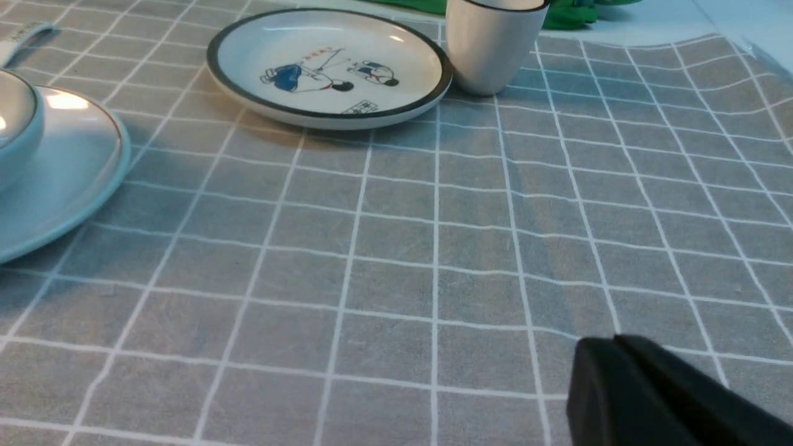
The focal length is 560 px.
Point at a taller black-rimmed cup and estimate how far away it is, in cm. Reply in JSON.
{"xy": [494, 26], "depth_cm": 42.4}
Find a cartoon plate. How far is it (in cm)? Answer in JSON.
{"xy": [329, 69], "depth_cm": 47.0}
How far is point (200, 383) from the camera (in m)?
0.249
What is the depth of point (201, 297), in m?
0.286
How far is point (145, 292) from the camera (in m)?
0.284
